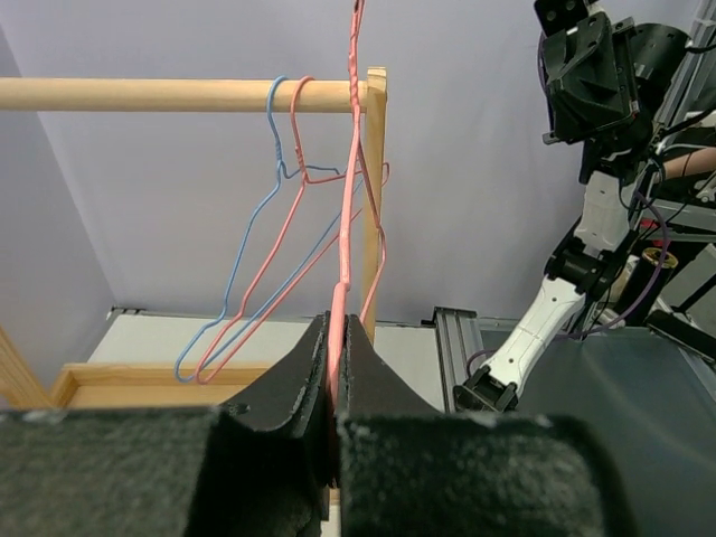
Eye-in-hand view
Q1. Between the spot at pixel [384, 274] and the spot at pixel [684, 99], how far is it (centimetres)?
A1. roughly 57.4 centimetres

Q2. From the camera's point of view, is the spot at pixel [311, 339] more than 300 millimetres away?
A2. nope

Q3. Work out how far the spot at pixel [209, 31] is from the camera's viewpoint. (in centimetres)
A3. roughly 66.8 centimetres

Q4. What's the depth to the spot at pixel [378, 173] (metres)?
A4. roughly 0.431 metres

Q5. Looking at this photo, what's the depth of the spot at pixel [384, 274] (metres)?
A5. roughly 0.942 metres

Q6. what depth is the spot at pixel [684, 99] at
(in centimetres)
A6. roughly 59.7 centimetres

